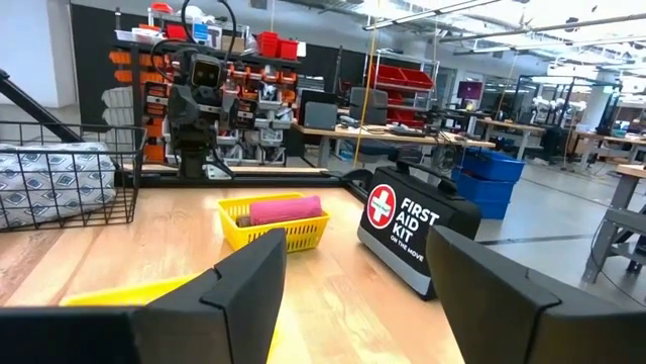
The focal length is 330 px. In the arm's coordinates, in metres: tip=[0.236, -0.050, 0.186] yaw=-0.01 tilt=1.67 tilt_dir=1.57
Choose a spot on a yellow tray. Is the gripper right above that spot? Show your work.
Yellow tray: at (304, 231)
Where the gripper would land: below the image
Offset right in the image ~ -0.026 m
Offset up in the image ~ 0.353 m
Image right, in the arm's axes = (cos(yaw), sin(yaw)) = (cos(-0.01), sin(-0.01)) = (1.000, -0.010)
Image up, in the arm's axes = (-sin(yaw), cos(yaw)) = (0.010, 1.000)
Move = offset right * image right + offset up * image up = -0.026 * (1.000, -0.010) + 0.353 * (0.010, 1.000) = (-0.022, 0.353) m
Target = tip + move = (0.236, -0.050) + (-0.022, 0.353) = (0.214, 0.303) m
Length of the move = sqrt((-0.022)**2 + 0.353**2) = 0.354 m
Lined up (within 0.02 m)? 0.354 >= 0.02, so no
